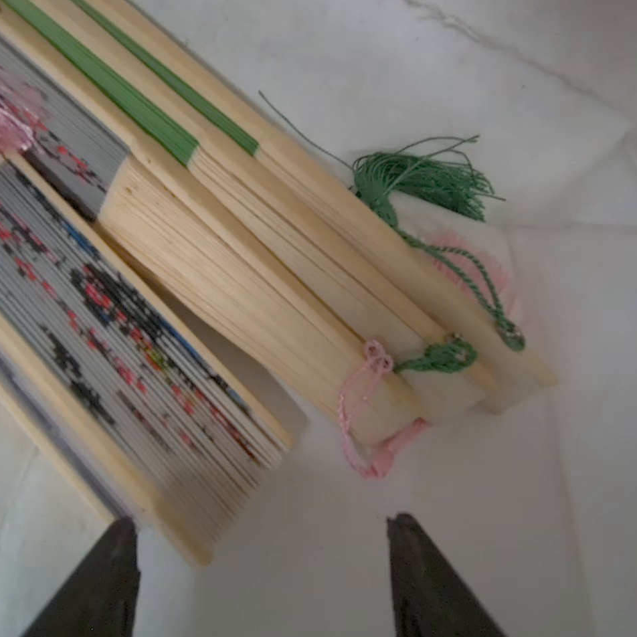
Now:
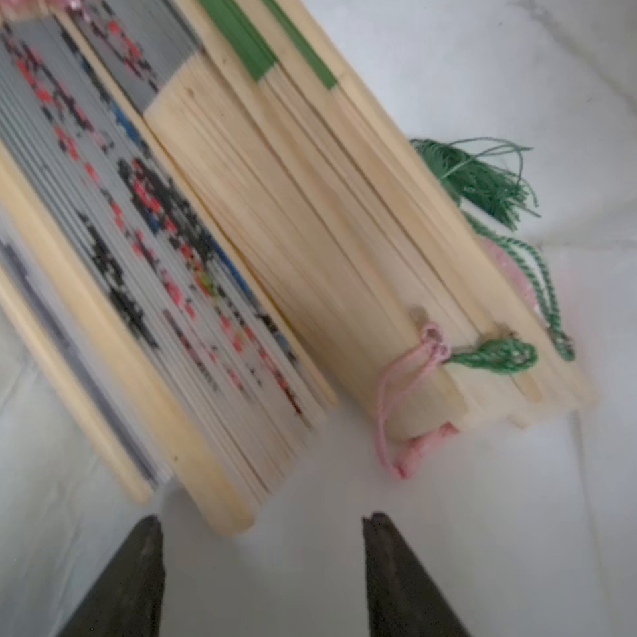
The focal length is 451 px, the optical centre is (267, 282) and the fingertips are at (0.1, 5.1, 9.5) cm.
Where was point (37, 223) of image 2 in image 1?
[6, 340]
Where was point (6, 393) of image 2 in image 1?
[30, 455]
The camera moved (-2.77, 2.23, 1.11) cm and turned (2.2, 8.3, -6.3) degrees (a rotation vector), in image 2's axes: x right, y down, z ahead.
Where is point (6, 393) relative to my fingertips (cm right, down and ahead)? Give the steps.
In image 1: (30, 455)
Lens distortion: small
Corrected for the turn = (30, 455) rotated by (-2.2, -8.3, 6.3) degrees = (-87, 459)
Disparity in x = -87 − 6 = -93 px
Pixels from centre = -87 − 267 = -354 px
Depth = (focal length × move right − pixels from centre × move ahead) ÷ disparity = (451 × (-2.77) − (-354) × 1.11) ÷ (-93) = (-1249.27 − (-392.94)) ÷ (-93) = -856.33 ÷ (-93) = 9.2 cm
Right of the camera ≈ -5.3 cm
Down from the camera ≈ 2.1 cm
From the fingertips = (right, down, depth) − fingertips = (-5.3, 2.1, 9.2) − (0.1, 5.1, 9.5) = (-5.4, -3.0, -0.3) cm
Between the fingers? no
